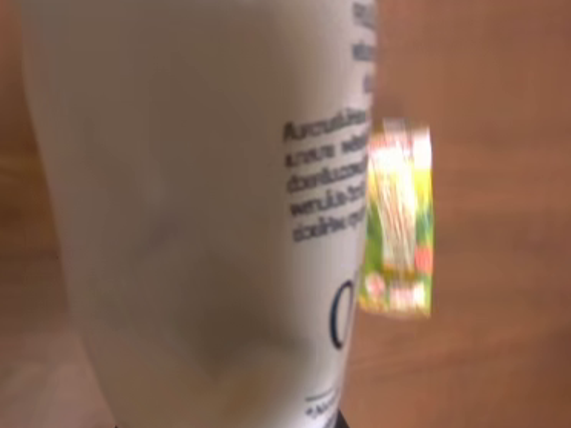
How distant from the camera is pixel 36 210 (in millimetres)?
346

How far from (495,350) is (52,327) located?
0.386 m

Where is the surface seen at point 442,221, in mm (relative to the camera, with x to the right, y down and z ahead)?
(131, 7, 442)

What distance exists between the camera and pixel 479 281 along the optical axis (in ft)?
1.514

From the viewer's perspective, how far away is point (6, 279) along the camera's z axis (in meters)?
0.347

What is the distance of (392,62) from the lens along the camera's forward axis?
0.407m

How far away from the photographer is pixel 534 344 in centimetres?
48.9

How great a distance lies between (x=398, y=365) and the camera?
1.483ft

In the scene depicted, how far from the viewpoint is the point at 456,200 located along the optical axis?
0.443 m

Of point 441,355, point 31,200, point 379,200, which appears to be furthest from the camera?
point 441,355

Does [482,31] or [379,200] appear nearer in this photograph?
[379,200]

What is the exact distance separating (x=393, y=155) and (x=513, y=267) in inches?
6.94

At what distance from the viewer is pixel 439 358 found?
0.463 metres

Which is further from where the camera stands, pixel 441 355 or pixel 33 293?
pixel 441 355

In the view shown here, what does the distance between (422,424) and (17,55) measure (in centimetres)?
45.6

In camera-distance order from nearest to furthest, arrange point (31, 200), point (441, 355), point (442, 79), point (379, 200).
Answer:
1. point (31, 200)
2. point (379, 200)
3. point (442, 79)
4. point (441, 355)

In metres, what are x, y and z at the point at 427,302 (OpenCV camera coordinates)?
(0.107, 0.068, 0.397)

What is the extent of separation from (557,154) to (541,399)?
23.1 cm

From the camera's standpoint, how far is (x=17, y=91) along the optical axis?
33.1 centimetres

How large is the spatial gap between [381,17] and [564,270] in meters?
0.283

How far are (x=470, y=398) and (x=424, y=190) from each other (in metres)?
0.220

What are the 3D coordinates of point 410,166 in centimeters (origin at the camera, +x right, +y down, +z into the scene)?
(9.0, -3.5, 38.0)
